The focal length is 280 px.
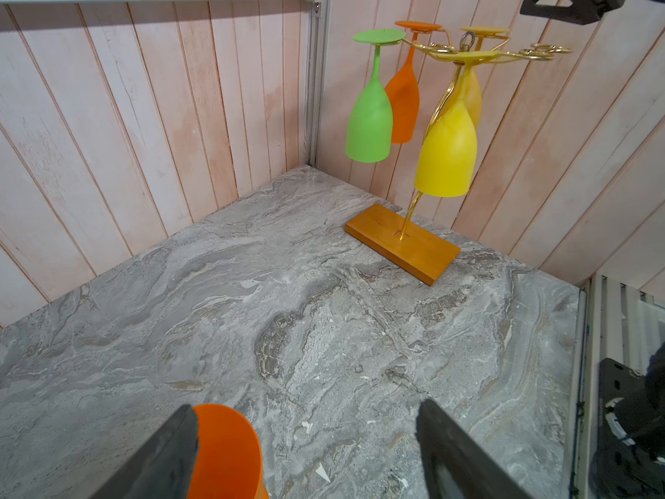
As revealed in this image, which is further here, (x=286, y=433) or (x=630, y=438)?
(x=630, y=438)

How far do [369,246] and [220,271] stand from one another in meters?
0.308

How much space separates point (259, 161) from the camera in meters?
0.727

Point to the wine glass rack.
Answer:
(403, 244)

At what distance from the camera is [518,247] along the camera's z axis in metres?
0.697

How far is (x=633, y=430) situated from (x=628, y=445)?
0.068 ft

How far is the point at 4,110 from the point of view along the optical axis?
0.324 meters

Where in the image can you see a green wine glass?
[369,128]

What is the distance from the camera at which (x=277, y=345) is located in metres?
0.420

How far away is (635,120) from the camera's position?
0.509m

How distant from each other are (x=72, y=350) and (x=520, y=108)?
0.860 metres

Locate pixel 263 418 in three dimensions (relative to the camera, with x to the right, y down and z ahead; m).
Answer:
(-0.090, 0.204, 0.347)

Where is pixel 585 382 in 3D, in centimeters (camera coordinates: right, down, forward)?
(37.2, 18.4, 44.6)

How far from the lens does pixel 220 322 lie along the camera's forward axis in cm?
43.4

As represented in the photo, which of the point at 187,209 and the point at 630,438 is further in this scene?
the point at 187,209

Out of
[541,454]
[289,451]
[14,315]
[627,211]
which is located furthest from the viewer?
[627,211]

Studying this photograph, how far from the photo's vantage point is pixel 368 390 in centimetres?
39.2

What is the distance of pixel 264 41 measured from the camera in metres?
0.606

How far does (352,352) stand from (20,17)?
591mm
